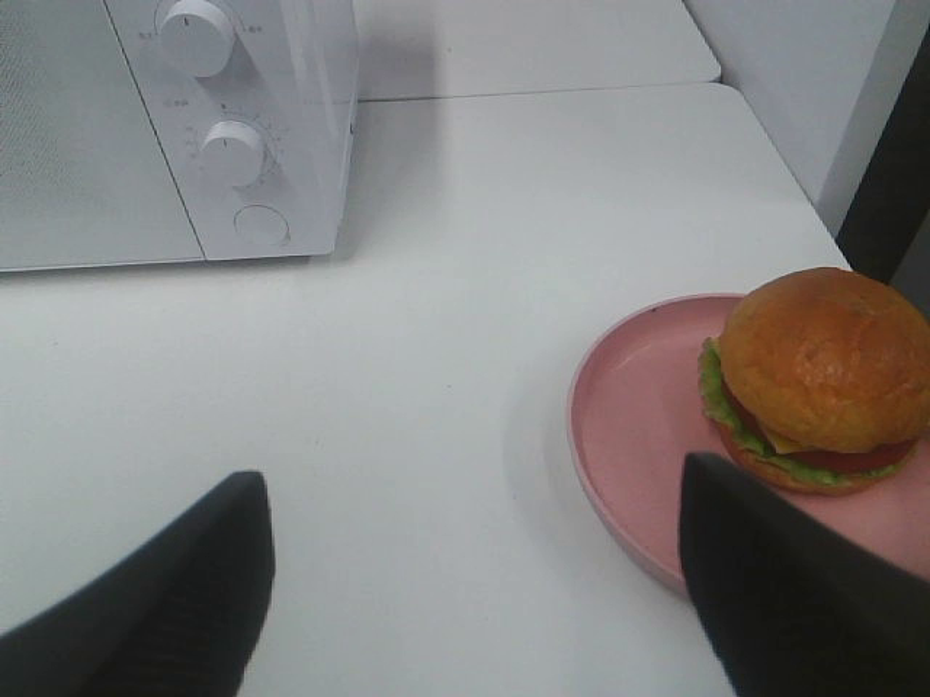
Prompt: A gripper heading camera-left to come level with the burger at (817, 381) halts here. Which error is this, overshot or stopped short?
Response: Overshot.

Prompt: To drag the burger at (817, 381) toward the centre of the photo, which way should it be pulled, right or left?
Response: Left.

